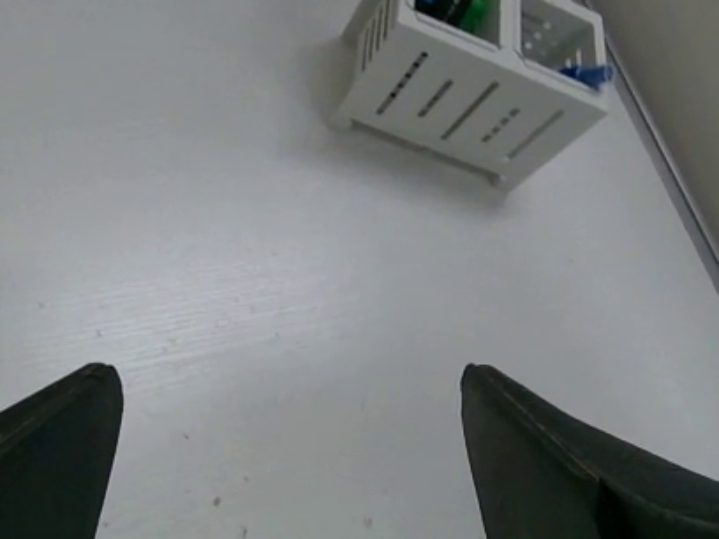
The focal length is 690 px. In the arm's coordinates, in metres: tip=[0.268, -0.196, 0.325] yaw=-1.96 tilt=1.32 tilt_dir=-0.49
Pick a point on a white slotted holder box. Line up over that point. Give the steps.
White slotted holder box: pixel (483, 99)
Going straight down, the gripper lands at: (116, 525)
Gap right in the picture ≈ 0.235 m
Gap up in the picture ≈ 0.315 m
Picture right, in the arm's axes = (cos(yaw), sin(yaw)) = (cos(-1.96), sin(-1.96)) = (-0.379, -0.925)
Picture up, in the arm's axes = (-sin(yaw), cos(yaw)) = (0.925, -0.379)
Move = gap right × picture right + gap up × picture up = 0.235 × (-0.379, -0.925) + 0.315 × (0.925, -0.379) = (0.202, -0.337) m
Target = tip + move = (0.268, -0.196) + (0.202, -0.337) = (0.470, -0.533) m
Distance to move = √(0.202² + (-0.337)²) = 0.393 m
Lined up to begin with (within 0.02 m)? 0.393 ≥ 0.02, so no
